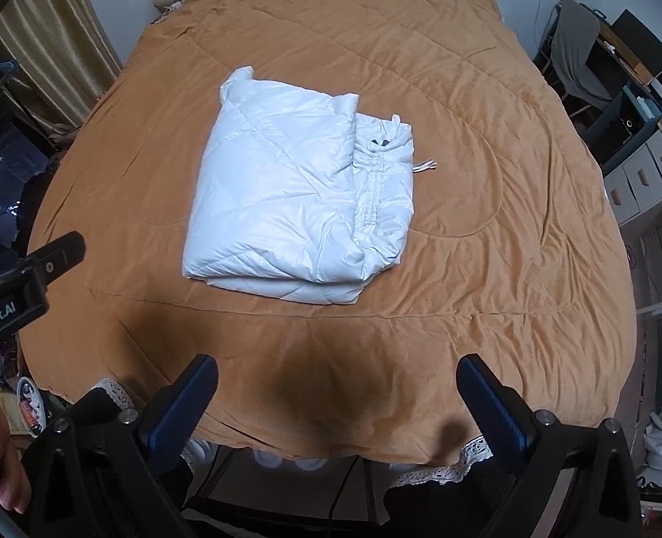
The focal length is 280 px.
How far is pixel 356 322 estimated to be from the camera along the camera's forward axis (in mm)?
400

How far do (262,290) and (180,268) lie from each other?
0.159 metres

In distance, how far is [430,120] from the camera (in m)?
0.506

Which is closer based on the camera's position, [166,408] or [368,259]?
[166,408]

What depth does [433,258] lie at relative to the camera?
429mm

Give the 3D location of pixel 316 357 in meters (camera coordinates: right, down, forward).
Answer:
(-0.020, 0.121, 0.376)

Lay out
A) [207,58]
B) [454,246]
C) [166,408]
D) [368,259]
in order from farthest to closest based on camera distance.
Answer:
[207,58], [454,246], [368,259], [166,408]

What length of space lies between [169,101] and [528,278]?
89.4cm

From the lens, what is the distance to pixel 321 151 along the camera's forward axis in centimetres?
34.5

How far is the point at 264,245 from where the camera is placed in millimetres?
321

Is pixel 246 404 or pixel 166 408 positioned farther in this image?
pixel 246 404

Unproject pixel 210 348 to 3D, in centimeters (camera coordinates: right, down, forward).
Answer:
(-17.8, 11.6, 37.8)

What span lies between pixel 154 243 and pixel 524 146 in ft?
2.577

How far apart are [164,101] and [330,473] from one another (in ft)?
3.997

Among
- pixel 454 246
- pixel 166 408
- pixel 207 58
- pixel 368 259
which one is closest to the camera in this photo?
pixel 166 408

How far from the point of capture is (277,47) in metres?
0.614

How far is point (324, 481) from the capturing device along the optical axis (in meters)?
0.758

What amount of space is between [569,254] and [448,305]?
12.19 inches

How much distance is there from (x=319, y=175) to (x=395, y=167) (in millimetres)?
112

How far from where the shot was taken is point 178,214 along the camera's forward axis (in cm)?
45.5

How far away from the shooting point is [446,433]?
1.059 ft

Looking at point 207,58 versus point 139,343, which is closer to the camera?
point 139,343

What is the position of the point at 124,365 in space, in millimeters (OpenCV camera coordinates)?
(-343, 157, 359)
